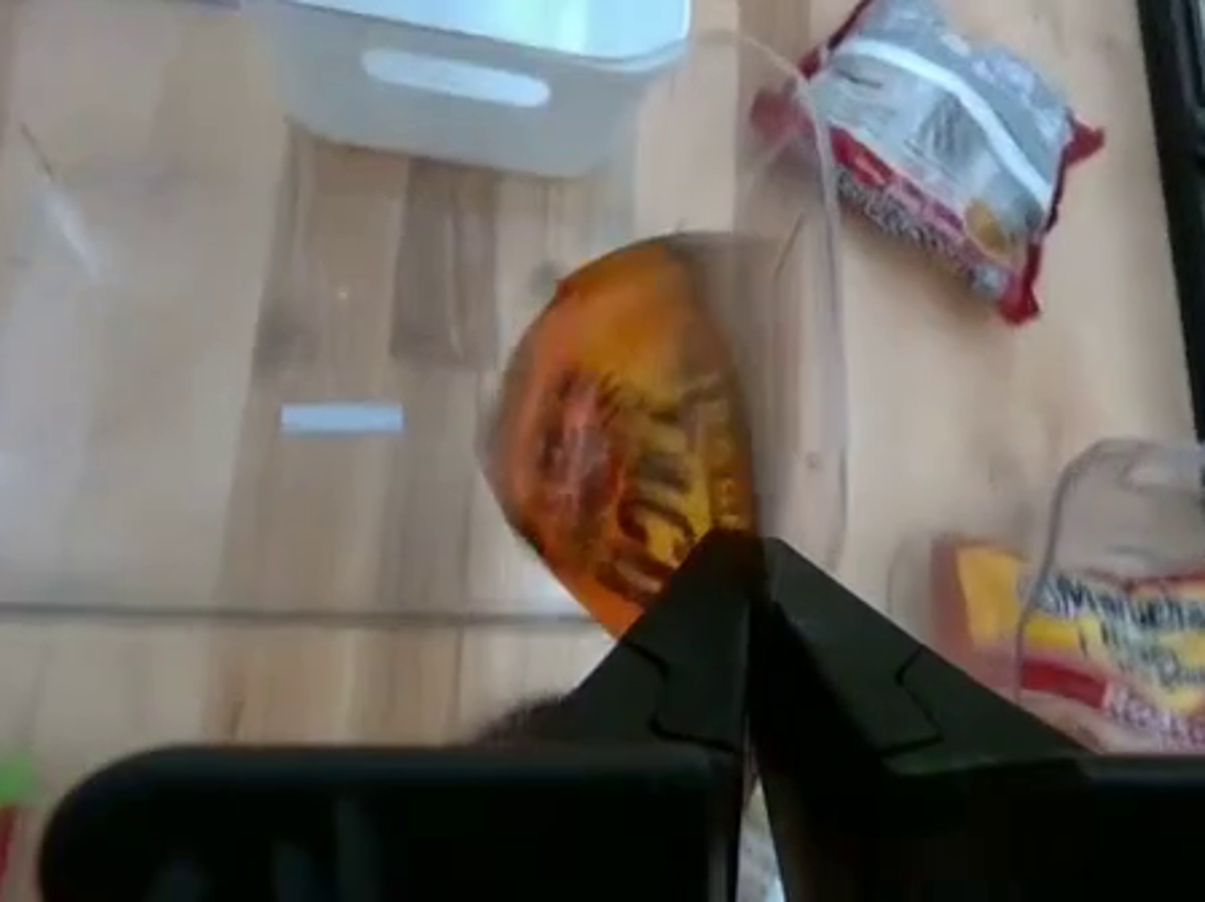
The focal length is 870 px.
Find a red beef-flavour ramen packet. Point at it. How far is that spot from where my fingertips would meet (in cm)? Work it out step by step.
Where the fingertips would meet: at (752, 571), depth: about 10.9 cm
Red beef-flavour ramen packet: at (962, 138), depth: about 35.3 cm
Forward = object depth - fingertip depth = 35.3 - 10.9 = 24.4 cm
Right of the fingertips: about 10.9 cm
Down from the fingertips: about -13.4 cm
Straight-line distance = sqrt(forward^2 + right^2 + down^2) = sqrt(24.4^2 + 10.9^2 + (-13.4)^2) = 29.9 cm
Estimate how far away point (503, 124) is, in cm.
30.2
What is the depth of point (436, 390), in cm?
31.0
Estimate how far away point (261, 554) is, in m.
0.282
